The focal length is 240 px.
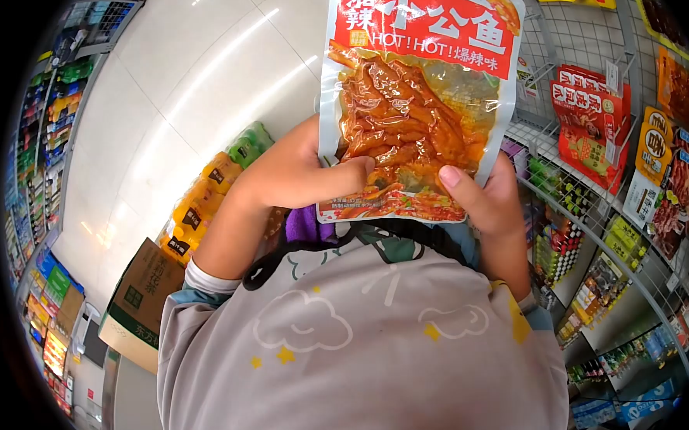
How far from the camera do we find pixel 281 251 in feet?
0.605

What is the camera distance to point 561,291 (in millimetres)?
1131

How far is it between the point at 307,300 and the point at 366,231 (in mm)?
108

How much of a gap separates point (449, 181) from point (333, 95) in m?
0.111

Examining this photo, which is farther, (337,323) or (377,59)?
(337,323)

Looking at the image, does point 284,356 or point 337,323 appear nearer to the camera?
point 284,356

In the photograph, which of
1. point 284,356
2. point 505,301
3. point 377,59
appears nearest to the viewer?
point 377,59

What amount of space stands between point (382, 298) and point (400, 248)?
0.191 ft

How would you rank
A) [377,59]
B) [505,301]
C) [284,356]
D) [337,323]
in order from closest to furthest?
[377,59] → [284,356] → [337,323] → [505,301]

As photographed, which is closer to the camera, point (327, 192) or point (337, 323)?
point (327, 192)

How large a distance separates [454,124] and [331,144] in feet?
0.312

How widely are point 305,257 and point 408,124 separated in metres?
0.183

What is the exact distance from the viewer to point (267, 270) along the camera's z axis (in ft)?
0.559

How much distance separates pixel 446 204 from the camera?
0.206 m

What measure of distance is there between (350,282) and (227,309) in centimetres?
14.4

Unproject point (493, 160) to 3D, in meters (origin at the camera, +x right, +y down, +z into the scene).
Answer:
(0.124, -0.046, 0.168)

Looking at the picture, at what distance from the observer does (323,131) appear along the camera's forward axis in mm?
172

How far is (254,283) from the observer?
16.1cm

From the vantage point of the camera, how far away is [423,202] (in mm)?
202

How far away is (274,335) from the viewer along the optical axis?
0.591 ft

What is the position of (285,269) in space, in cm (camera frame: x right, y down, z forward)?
(-6.8, 6.2, 26.2)

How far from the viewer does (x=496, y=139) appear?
6.17 inches

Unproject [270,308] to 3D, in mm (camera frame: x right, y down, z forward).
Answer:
(-67, 83, 193)
